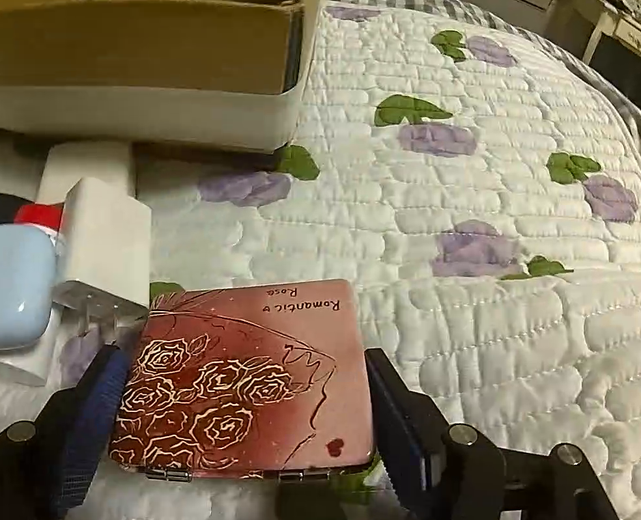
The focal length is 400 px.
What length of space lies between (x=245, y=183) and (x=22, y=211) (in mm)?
108

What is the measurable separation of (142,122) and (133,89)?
2.3 centimetres

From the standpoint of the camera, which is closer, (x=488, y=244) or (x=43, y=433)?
(x=43, y=433)

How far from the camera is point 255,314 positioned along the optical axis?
0.122m

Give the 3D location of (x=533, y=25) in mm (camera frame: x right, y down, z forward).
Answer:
(966, -960, 1328)

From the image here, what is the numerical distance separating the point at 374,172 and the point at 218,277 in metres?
0.097

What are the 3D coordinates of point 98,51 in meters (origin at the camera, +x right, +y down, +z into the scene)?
(-0.085, -0.084, 0.126)

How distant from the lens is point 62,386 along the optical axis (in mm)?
123

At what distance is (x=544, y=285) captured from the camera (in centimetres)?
14.6

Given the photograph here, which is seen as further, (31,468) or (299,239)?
(299,239)

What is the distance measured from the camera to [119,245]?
0.143 meters

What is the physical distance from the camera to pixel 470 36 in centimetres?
27.8

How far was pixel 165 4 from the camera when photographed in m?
0.110

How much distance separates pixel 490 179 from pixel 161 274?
0.172 metres

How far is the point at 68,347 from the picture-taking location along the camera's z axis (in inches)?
5.04

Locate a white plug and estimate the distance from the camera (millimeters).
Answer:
(107, 238), 139 millimeters

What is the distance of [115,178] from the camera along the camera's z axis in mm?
167

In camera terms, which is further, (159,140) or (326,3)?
(326,3)

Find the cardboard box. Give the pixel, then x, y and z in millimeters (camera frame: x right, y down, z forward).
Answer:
[126,30], at (-68, -86, 118)
